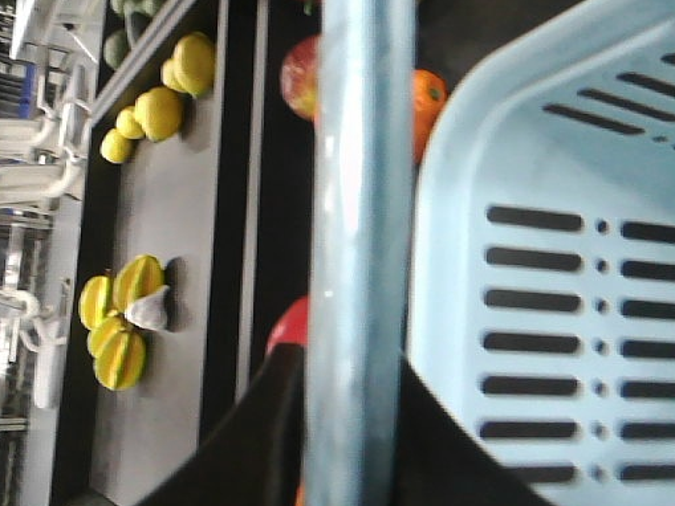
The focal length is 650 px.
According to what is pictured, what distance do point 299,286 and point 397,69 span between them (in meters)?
0.527

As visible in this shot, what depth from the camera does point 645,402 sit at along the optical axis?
27.3 centimetres

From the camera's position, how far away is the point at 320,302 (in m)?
0.085

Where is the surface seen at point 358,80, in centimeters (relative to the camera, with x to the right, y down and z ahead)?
(0.3, -2.1, 8.0)

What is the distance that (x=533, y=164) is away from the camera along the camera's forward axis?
0.823ft

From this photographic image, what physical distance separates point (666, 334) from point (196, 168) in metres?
0.765

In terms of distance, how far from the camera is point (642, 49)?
7.35 inches

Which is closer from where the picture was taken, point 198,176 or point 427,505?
point 427,505

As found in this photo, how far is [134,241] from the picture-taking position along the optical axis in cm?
118.3

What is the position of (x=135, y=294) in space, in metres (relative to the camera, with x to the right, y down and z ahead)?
(-0.297, 0.061, 0.970)

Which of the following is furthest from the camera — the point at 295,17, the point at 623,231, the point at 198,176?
the point at 198,176

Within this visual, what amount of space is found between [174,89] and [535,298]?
81.9cm

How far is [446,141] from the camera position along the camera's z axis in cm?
24.5

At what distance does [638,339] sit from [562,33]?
0.454 feet

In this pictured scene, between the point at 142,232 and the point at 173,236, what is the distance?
0.175m

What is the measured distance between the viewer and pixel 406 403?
0.305ft

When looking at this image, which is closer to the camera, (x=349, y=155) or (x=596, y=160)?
(x=349, y=155)

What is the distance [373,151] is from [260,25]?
596 mm

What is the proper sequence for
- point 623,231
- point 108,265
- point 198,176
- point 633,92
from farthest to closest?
point 108,265 > point 198,176 > point 623,231 > point 633,92

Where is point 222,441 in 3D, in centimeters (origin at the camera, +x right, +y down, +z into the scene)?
(-1.5, 2.4, 8.4)

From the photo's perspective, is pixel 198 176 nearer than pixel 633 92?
No

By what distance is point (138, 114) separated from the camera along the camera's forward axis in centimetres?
107.8

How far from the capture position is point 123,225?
125.6cm
